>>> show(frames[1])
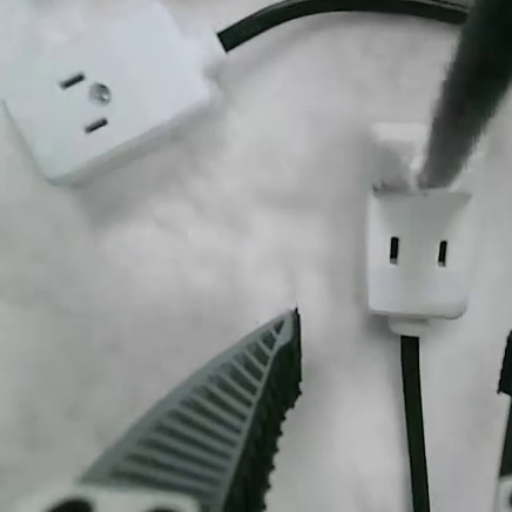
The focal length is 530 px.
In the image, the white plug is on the left.
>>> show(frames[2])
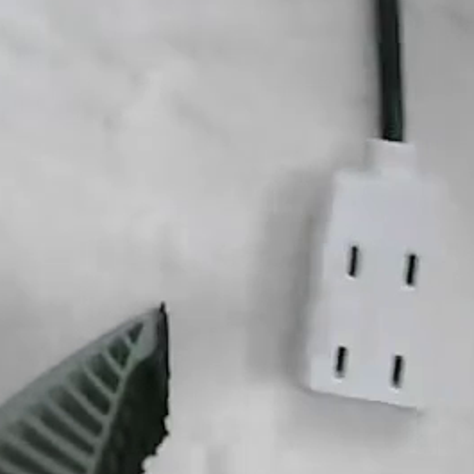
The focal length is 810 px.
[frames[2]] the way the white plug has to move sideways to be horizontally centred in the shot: left.
